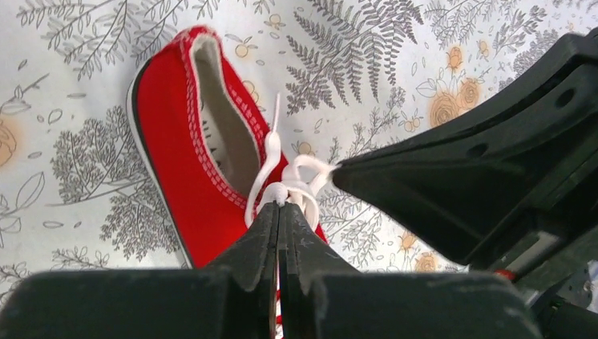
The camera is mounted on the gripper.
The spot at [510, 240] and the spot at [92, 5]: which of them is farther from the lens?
The spot at [92, 5].
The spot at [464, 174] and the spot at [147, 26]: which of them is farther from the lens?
The spot at [147, 26].
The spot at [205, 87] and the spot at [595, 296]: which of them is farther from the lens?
The spot at [595, 296].
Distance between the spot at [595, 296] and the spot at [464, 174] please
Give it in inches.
20.6 inches.
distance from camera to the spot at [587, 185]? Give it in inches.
5.0 inches.
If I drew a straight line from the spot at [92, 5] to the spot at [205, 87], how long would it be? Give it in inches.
3.6 inches.
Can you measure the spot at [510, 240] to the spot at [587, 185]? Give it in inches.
1.4 inches.
